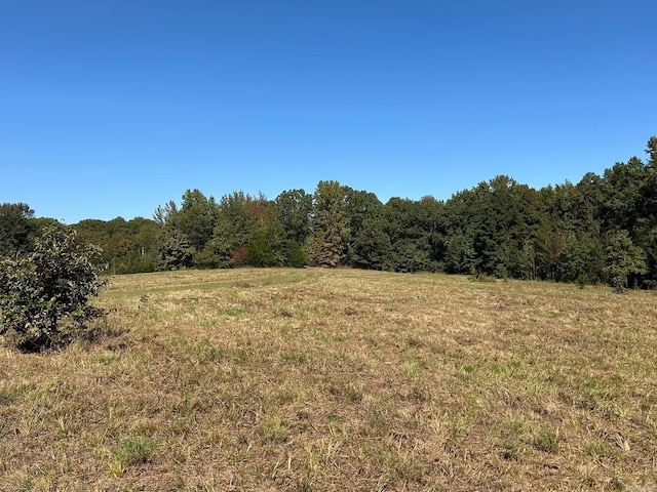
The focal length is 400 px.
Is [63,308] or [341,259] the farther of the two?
[341,259]

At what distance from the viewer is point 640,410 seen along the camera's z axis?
6.30 meters

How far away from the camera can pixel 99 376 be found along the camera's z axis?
7.39 meters

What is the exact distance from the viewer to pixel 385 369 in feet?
27.9

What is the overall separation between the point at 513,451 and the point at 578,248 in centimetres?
5192

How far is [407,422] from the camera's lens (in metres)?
5.81

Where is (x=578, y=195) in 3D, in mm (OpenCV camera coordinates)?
(37975, -7720, 61125)

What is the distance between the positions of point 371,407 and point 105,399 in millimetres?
4221

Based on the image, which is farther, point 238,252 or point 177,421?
point 238,252

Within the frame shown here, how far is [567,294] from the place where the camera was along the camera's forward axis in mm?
24344

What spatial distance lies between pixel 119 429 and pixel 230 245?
2469 inches

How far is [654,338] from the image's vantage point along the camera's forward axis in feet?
38.4

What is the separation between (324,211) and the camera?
73.9 m

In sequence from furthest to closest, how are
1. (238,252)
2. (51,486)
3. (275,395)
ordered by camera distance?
(238,252) → (275,395) → (51,486)

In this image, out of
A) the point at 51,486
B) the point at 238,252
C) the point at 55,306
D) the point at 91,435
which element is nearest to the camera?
the point at 51,486

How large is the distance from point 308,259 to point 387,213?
17.3 metres

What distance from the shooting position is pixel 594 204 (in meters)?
59.3

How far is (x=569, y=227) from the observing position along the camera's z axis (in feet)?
195

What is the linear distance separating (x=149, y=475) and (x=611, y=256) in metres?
50.6

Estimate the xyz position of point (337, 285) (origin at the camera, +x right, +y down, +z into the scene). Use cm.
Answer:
(62, 279, 2838)

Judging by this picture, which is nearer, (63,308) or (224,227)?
(63,308)

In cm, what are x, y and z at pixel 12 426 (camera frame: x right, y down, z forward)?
(-419, 240, 534)

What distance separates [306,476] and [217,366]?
4.41m
